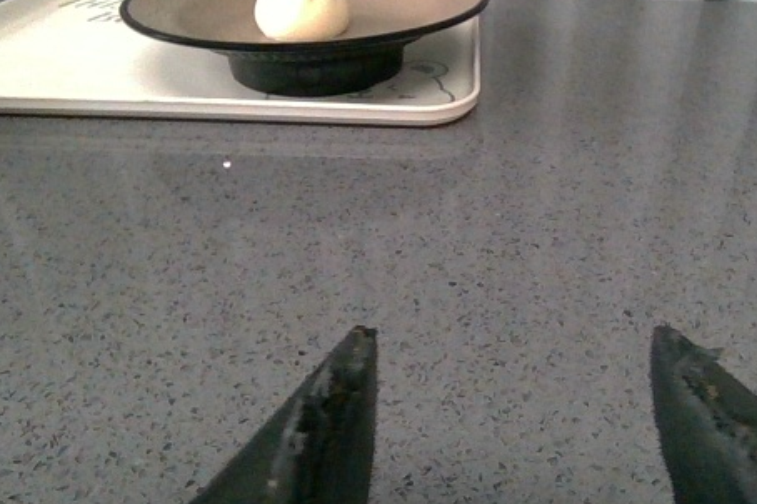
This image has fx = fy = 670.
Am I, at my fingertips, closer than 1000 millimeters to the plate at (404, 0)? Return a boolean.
True
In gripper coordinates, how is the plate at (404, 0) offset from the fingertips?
40 millimeters left, then 47 millimeters down, then 405 millimeters forward
